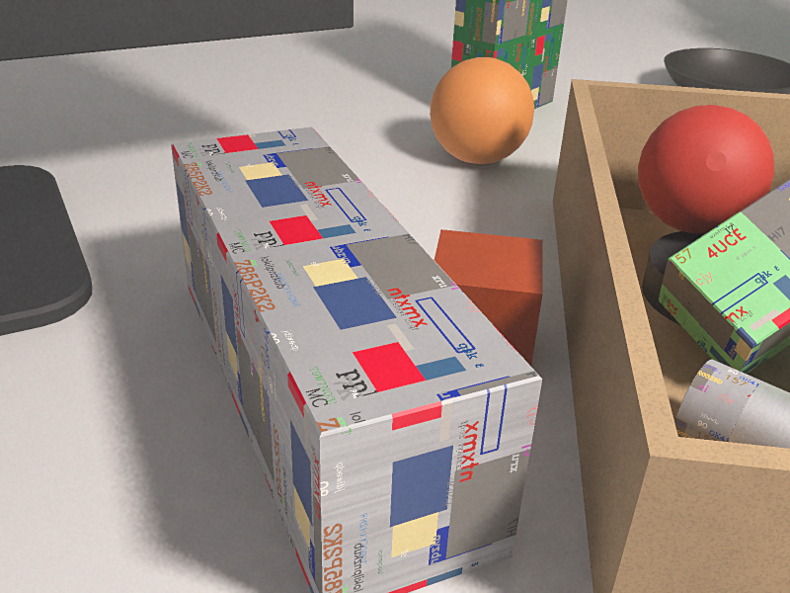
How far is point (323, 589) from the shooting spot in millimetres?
235

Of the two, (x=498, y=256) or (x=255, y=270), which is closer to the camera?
(x=255, y=270)

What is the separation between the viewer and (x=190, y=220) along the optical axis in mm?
345

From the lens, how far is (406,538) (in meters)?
0.238

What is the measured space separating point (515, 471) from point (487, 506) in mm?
14

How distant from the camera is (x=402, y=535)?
237 millimetres

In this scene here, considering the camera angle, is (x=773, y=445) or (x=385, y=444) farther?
(x=773, y=445)

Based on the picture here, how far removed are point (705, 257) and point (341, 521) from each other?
19.2 centimetres

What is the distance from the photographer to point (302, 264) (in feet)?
0.892

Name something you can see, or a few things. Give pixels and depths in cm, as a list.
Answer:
- ball (482, 110): 49.1 cm
- box (354, 367): 22.6 cm

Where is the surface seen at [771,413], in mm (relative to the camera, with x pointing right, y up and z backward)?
(130, -40, -280)

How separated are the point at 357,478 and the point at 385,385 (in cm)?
2.6

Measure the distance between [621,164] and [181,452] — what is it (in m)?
0.298

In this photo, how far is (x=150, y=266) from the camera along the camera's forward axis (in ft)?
1.353

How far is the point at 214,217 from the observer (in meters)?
0.298

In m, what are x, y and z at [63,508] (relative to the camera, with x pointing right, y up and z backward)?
(-0.113, -0.072, -0.277)

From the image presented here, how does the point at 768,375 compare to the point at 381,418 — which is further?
the point at 768,375

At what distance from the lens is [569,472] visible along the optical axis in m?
0.300
